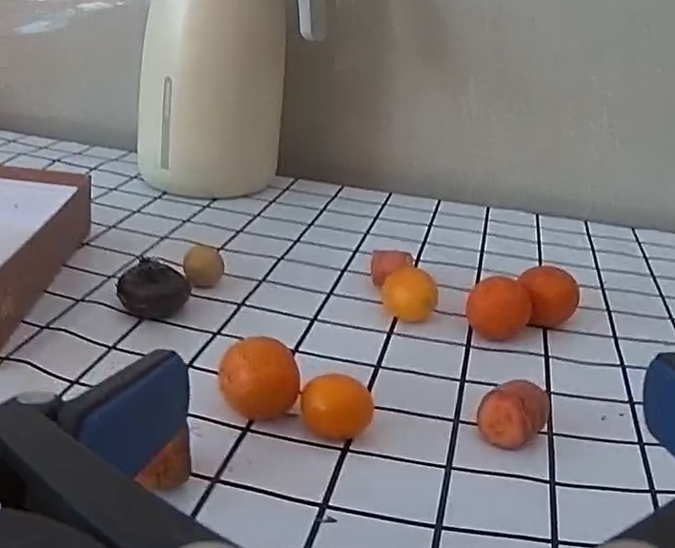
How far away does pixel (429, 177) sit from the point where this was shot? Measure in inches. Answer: 28.2
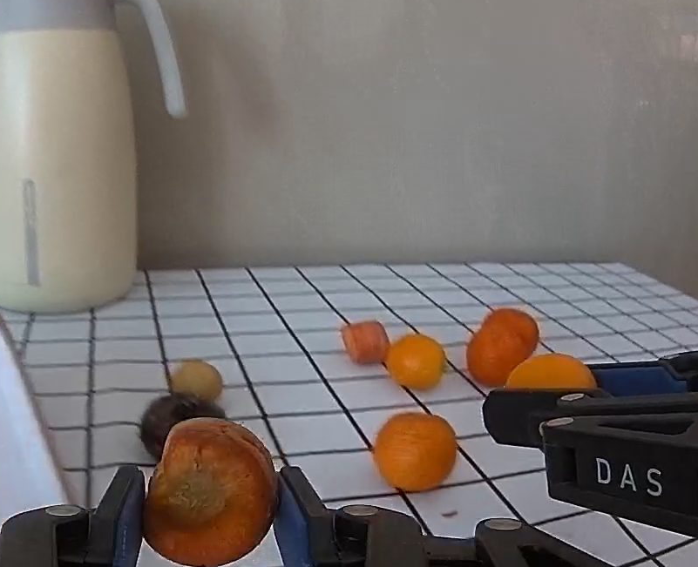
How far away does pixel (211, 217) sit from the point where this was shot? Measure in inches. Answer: 24.7
